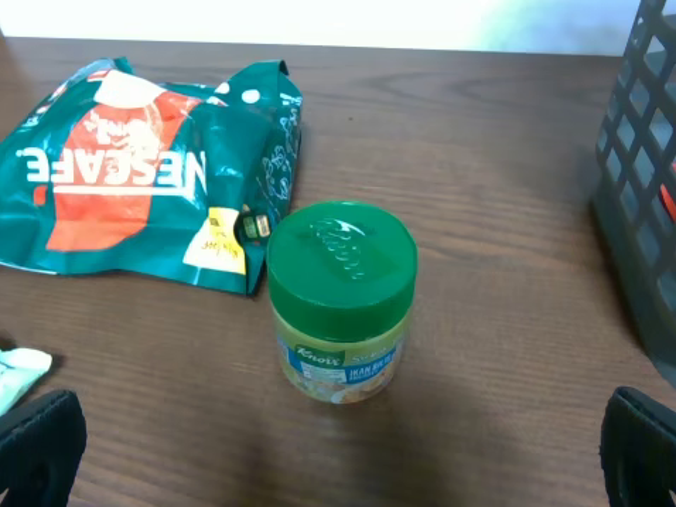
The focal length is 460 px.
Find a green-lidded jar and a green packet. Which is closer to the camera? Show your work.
Green-lidded jar: pixel (342, 247), depth: about 20.0 cm
Green packet: pixel (135, 183), depth: about 29.1 cm
Comparison: 20.0 < 29.1
Closer: green-lidded jar
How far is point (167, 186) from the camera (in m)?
0.290
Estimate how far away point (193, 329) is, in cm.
27.4
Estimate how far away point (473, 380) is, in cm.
24.4
